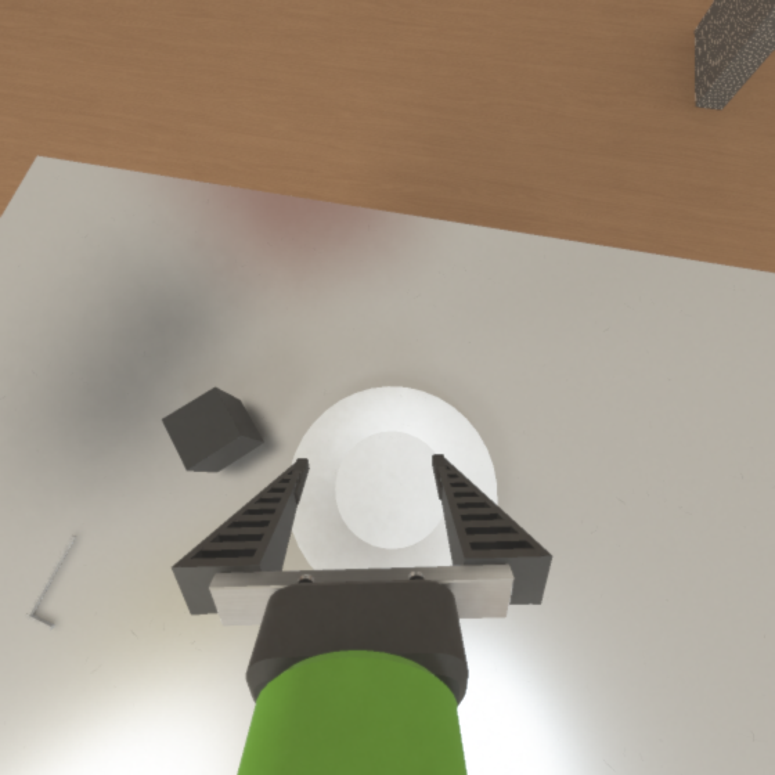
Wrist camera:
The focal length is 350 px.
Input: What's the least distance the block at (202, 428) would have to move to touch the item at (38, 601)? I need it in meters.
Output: 0.110
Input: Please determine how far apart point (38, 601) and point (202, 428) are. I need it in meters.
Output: 0.176
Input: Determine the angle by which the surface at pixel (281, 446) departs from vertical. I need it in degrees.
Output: 90
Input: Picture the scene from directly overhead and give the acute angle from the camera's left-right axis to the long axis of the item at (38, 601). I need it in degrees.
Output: 70
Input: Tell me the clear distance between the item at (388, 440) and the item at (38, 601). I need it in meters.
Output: 0.164
